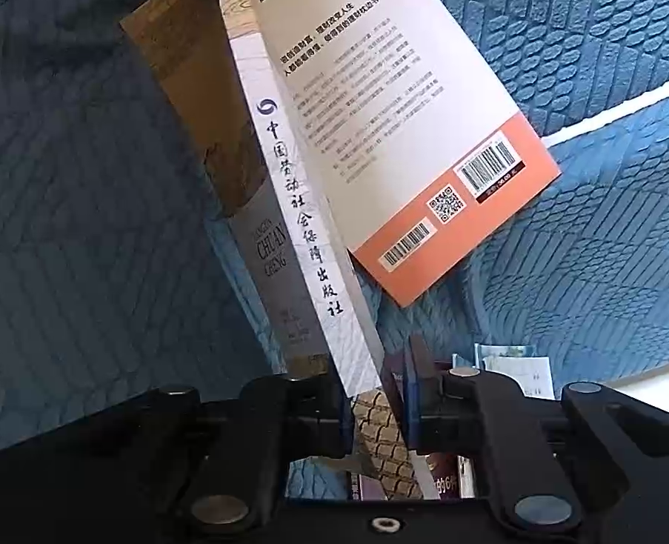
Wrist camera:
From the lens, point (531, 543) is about 0.06 metres away.
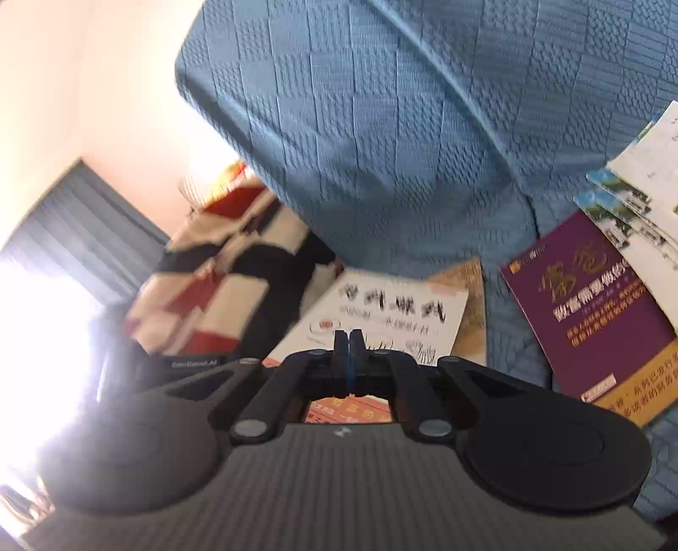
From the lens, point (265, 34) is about 0.35 metres away.
